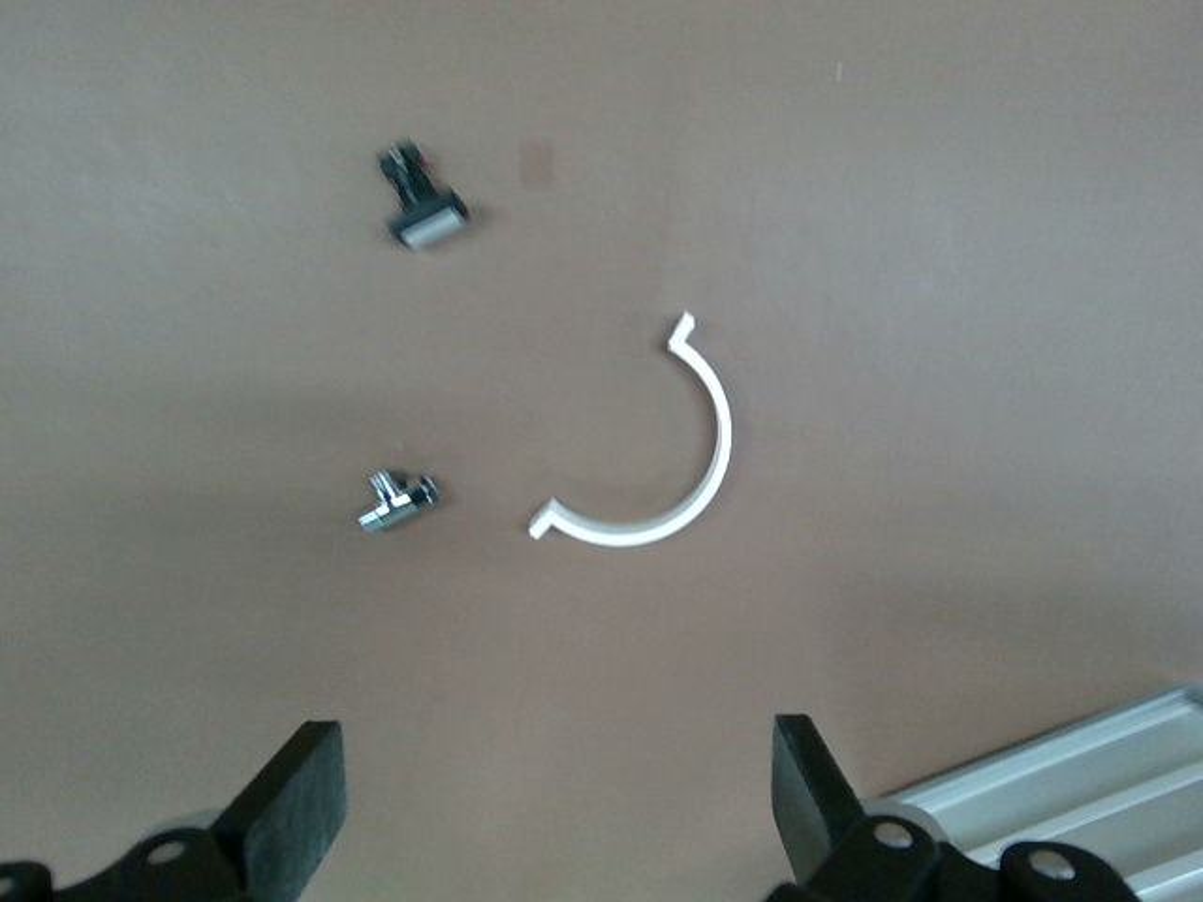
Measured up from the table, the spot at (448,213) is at 2.3cm.
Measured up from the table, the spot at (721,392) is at 1.5cm.
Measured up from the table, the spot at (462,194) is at 0.0cm.
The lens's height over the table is 52.9cm.
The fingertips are 38.1cm off the table.
